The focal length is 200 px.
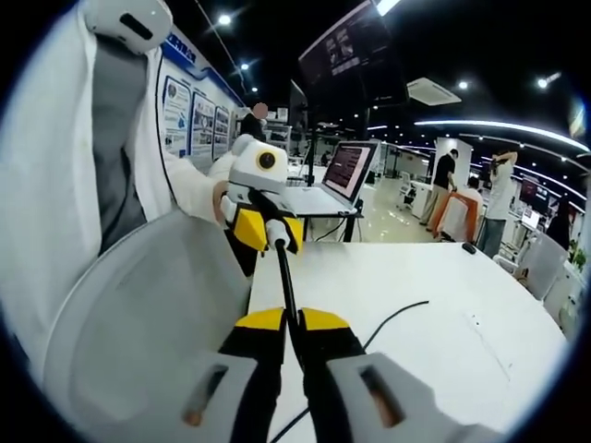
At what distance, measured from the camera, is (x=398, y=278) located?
0.524 metres

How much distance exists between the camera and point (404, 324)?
1.158ft

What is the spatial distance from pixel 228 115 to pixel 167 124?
6.922 ft

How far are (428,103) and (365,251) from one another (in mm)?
3710

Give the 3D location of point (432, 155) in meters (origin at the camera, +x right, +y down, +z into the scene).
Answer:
(4.018, -1.946, 4.404)

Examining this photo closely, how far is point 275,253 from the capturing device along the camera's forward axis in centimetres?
62.3

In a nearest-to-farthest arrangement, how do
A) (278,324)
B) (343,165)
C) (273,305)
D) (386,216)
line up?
1. (278,324)
2. (273,305)
3. (343,165)
4. (386,216)

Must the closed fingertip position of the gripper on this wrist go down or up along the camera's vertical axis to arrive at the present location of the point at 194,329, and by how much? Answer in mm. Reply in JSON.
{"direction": "down", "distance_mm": 113}

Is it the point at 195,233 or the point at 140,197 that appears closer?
the point at 140,197

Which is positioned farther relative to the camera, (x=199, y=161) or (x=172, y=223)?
(x=199, y=161)

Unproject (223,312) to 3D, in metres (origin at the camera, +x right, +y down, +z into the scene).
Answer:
(-0.141, 0.179, 0.337)

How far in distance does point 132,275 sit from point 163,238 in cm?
8.7

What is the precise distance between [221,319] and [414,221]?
3.896 metres

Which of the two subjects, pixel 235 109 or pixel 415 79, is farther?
pixel 235 109

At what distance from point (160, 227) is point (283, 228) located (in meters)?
0.203

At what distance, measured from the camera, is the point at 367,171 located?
0.573 meters

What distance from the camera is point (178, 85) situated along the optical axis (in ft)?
5.195

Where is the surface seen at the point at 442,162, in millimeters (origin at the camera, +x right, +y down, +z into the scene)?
(2488, -997, 2470)

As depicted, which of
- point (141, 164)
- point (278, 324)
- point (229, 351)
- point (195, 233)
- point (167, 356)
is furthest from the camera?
point (195, 233)

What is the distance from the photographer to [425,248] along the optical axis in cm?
72.8

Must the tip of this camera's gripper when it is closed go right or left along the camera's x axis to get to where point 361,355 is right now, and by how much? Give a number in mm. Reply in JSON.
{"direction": "right", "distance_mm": 21}

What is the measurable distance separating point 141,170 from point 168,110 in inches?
83.78

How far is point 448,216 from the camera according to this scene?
1.974 m

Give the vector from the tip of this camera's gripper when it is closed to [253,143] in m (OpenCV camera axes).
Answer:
(-0.057, -0.162, 0.105)

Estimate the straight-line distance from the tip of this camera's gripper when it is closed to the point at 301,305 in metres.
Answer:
0.319

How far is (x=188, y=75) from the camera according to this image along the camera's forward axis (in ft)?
5.569

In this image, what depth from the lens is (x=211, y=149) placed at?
2.920 metres
